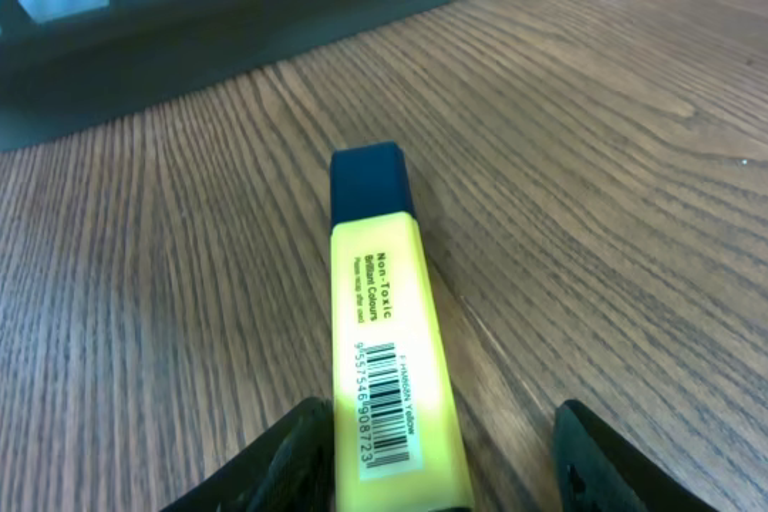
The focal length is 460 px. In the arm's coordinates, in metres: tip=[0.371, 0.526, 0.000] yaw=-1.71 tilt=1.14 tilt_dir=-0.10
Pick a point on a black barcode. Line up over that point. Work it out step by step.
Black barcode: pixel (386, 400)
Going straight down, the gripper lands at: (446, 423)
Error right in the picture ≈ -0.011 m
Error up in the picture ≈ 0.002 m
Picture right, in the arm's axes = (cos(yaw), sin(yaw)) = (cos(-1.71), sin(-1.71)) = (-0.139, -0.990)
Picture up, in the arm's axes = (-sin(yaw), cos(yaw)) = (0.990, -0.139)
Move = error right × picture right + error up × picture up = -0.011 × (-0.139, -0.990) + 0.002 × (0.990, -0.139) = (0.004, 0.011) m
Goal = tip + move = (0.371, 0.526) + (0.004, 0.011) = (0.375, 0.537) m
Length of the move = √(0.004² + 0.011²) = 0.012 m
Lined up before moving (within 0.02 m)? 0.012 < 0.02, so yes
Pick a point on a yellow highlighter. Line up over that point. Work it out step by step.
Yellow highlighter: pixel (401, 471)
Going straight down, the gripper lands at: (446, 423)
Error right in the picture ≈ -0.007 m
Error up in the picture ≈ -0.011 m
Picture right, in the arm's axes = (cos(yaw), sin(yaw)) = (cos(-1.71), sin(-1.71)) = (-0.139, -0.990)
Picture up, in the arm's axes = (-sin(yaw), cos(yaw)) = (0.990, -0.139)
Move = error right × picture right + error up × picture up = -0.007 × (-0.139, -0.990) + (-0.011) × (0.990, -0.139) = (-0.010, 0.008) m
Goal = tip + move = (0.371, 0.526) + (-0.010, 0.008) = (0.361, 0.534) m
Length of the move = √((-0.010)² + 0.008²) = 0.013 m
Lined up before moving (within 0.02 m)? 0.013 < 0.02, so yes
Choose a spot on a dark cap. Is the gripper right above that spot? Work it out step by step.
Dark cap: pixel (370, 184)
Going straight down, the gripper lands at: (446, 423)
Error right in the picture ≈ -0.022 m
Error up in the picture ≈ 0.069 m
Picture right, in the arm's axes = (cos(yaw), sin(yaw)) = (cos(-1.71), sin(-1.71)) = (-0.139, -0.990)
Picture up, in the arm's axes = (-sin(yaw), cos(yaw)) = (0.990, -0.139)
Move = error right × picture right + error up × picture up = -0.022 × (-0.139, -0.990) + 0.069 × (0.990, -0.139) = (0.071, 0.012) m
Goal = tip + move = (0.371, 0.526) + (0.071, 0.012) = (0.442, 0.538) m
Length of the move = √(0.071² + 0.012²) = 0.072 m
Lined up (within 0.02 m)? 0.072 ≥ 0.02, so no
